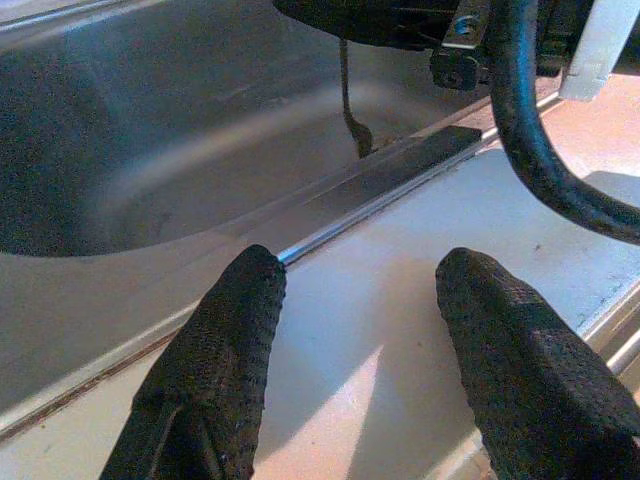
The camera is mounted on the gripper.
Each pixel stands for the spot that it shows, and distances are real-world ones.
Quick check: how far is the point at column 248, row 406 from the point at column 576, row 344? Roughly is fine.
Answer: Looks like 5 cm.
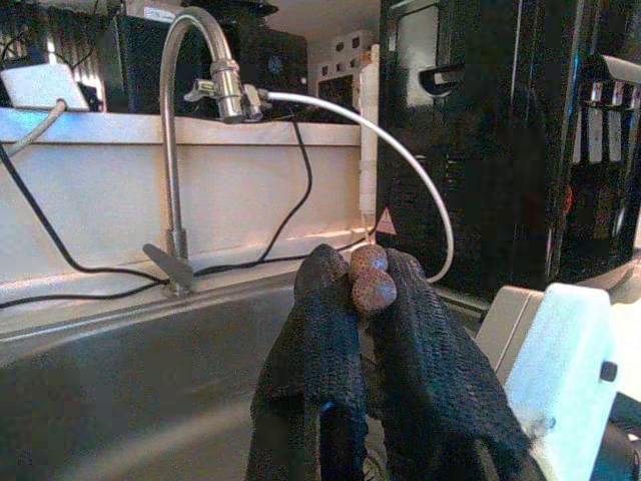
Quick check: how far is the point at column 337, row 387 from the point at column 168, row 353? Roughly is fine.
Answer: Looks like 49 cm.
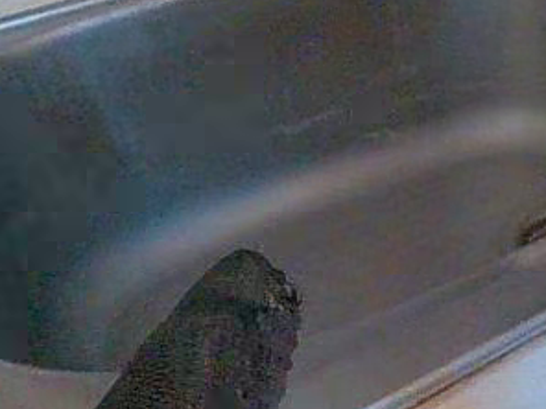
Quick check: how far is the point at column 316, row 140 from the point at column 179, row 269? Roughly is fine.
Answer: Looks like 14 cm.
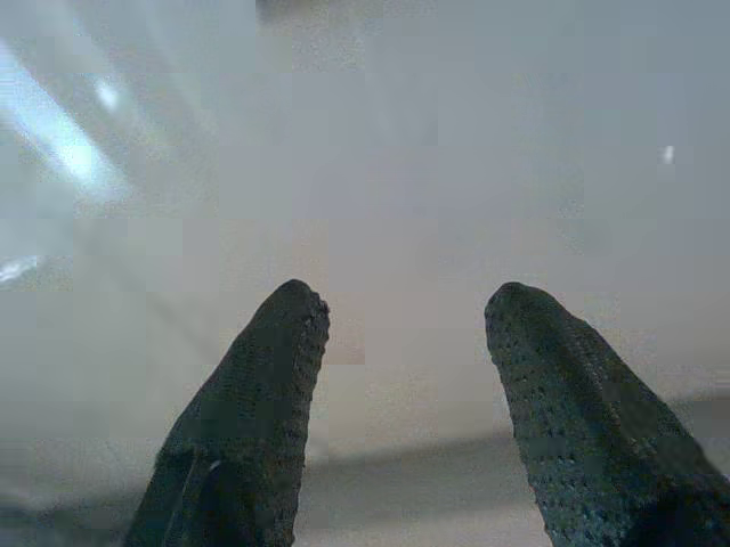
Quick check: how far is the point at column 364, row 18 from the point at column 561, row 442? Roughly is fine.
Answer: Looks like 21 cm.
